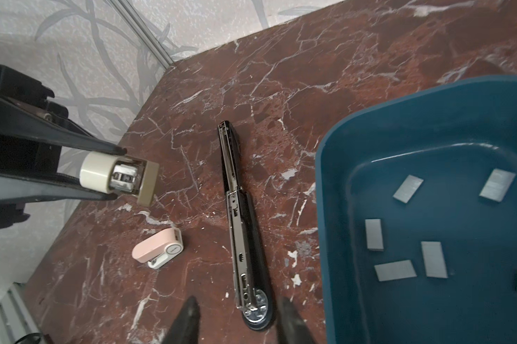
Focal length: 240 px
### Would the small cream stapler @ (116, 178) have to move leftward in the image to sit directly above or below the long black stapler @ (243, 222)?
no

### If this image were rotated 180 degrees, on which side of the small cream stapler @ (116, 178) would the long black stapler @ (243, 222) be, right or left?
left

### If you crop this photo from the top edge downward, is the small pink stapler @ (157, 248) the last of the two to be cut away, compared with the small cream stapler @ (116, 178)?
yes

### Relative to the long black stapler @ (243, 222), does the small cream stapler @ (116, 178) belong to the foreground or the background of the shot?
the foreground

